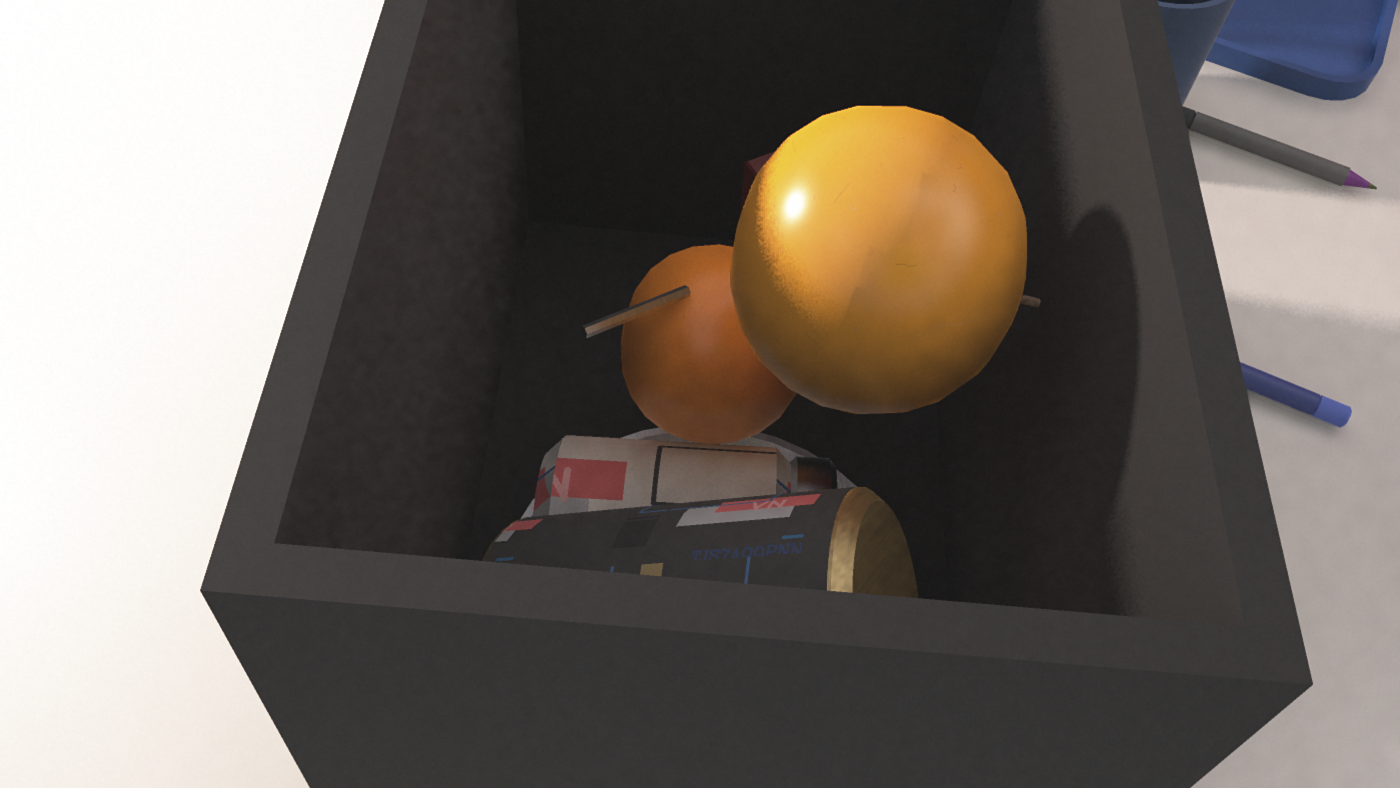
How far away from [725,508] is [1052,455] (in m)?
0.10

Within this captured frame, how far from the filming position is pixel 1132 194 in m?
0.32

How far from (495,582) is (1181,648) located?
125mm

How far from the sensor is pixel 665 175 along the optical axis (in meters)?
0.54

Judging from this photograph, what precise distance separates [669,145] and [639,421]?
0.376 feet

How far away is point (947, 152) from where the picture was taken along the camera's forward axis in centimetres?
31.5

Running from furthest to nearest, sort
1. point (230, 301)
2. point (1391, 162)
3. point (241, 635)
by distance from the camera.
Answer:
point (1391, 162)
point (230, 301)
point (241, 635)

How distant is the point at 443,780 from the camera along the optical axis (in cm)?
30.6

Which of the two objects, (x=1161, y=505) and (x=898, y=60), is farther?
(x=898, y=60)

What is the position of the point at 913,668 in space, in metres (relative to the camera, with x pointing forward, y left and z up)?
(0.237, -0.039, -0.051)

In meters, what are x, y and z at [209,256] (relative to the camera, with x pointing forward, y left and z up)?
(0.552, 0.210, 0.059)

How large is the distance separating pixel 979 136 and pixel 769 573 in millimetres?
247

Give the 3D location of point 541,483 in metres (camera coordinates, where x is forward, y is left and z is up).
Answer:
(0.415, 0.051, -0.029)

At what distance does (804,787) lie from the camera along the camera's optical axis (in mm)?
295

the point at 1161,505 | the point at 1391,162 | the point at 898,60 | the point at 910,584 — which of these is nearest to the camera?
the point at 1161,505

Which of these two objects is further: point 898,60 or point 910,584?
point 898,60

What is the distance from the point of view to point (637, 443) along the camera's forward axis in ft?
1.41

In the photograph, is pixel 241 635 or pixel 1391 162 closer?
pixel 241 635

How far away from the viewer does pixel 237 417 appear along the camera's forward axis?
506 millimetres

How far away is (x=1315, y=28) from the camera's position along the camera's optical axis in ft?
2.26

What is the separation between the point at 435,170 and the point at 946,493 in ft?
0.80

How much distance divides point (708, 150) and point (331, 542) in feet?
0.98

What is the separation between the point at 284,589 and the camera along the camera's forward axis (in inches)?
9.01
